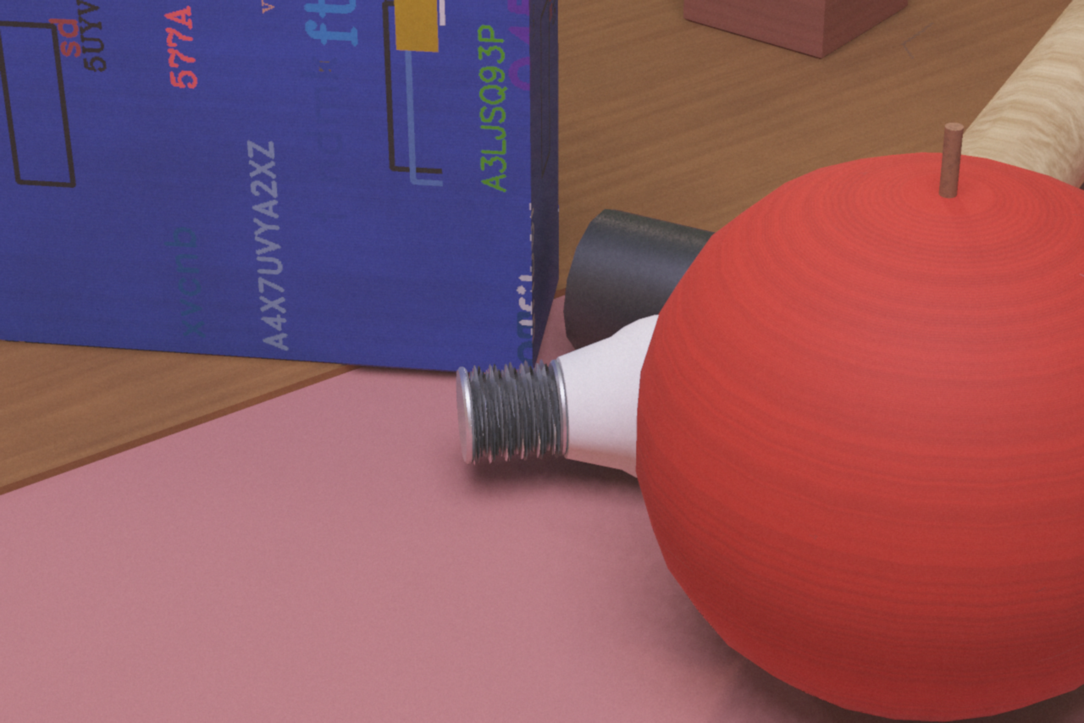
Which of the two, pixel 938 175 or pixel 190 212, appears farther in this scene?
pixel 190 212

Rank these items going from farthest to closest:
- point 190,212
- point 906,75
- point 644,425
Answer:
point 906,75
point 190,212
point 644,425

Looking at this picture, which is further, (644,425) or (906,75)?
(906,75)

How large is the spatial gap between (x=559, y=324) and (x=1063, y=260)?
149mm

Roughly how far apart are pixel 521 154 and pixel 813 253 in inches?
3.83

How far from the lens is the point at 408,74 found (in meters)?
0.394

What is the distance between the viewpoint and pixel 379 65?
0.394m

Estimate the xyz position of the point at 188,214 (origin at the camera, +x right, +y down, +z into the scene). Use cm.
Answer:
(-6.3, -2.6, 41.4)

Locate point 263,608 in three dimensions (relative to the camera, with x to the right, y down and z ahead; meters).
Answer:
(-0.044, 0.039, 0.367)

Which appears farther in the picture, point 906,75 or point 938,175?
point 906,75

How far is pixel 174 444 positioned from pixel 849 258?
0.147 metres

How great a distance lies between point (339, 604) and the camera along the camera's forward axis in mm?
368

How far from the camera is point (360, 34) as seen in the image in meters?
0.391

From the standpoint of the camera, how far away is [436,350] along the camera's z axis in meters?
0.422

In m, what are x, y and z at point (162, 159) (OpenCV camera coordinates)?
(-0.067, -0.036, 0.409)

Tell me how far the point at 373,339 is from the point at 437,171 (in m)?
0.037

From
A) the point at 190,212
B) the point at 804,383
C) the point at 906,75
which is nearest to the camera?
the point at 804,383

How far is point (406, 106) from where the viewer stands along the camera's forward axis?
39.7 centimetres

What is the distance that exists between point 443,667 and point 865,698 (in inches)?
2.69

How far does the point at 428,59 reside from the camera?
1.287ft

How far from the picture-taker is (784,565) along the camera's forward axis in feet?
1.011

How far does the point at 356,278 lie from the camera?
416mm

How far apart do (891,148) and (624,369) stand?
0.144 meters
